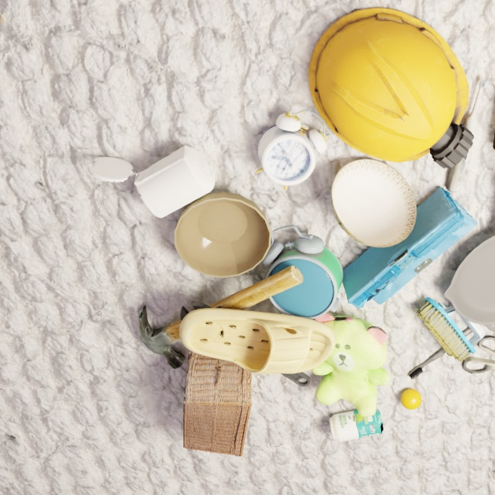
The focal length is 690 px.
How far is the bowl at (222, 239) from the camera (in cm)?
110.5
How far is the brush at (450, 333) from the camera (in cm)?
124.7
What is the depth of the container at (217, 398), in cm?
123.9
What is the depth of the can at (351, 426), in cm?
136.6
